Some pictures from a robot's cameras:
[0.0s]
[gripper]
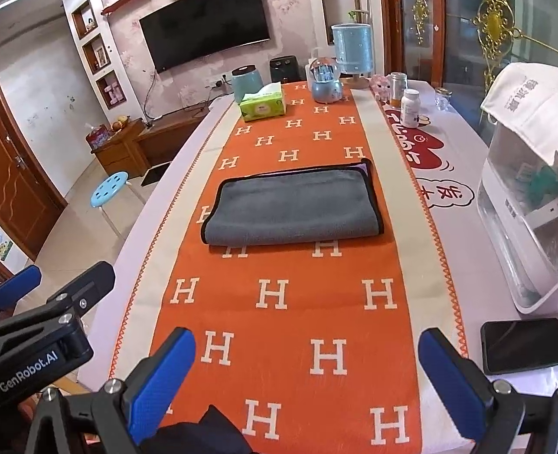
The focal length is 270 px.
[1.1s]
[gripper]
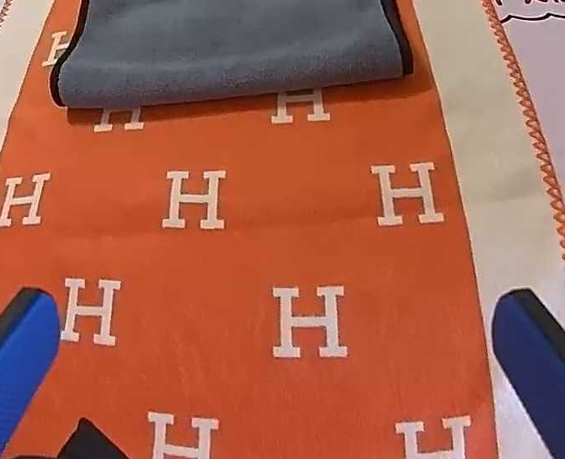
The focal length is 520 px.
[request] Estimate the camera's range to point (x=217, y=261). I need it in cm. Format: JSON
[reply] {"result_cm": 34.7}
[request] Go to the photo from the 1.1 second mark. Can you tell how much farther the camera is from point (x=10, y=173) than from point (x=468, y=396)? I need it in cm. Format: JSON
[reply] {"result_cm": 11.5}
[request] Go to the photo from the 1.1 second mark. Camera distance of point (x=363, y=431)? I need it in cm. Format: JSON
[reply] {"result_cm": 28.9}
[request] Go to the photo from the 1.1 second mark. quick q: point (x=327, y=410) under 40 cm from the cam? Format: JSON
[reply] {"result": true}
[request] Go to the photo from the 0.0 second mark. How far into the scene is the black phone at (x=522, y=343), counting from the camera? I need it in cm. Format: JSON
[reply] {"result_cm": 21.4}
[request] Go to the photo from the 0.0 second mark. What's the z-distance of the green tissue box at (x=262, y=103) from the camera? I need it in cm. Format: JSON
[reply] {"result_cm": 75.1}
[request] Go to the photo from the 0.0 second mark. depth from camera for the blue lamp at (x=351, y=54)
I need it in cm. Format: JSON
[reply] {"result_cm": 76.0}
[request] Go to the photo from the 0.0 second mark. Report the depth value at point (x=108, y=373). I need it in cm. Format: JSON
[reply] {"result_cm": 32.7}
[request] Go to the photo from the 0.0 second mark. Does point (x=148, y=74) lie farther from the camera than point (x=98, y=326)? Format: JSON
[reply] {"result": true}
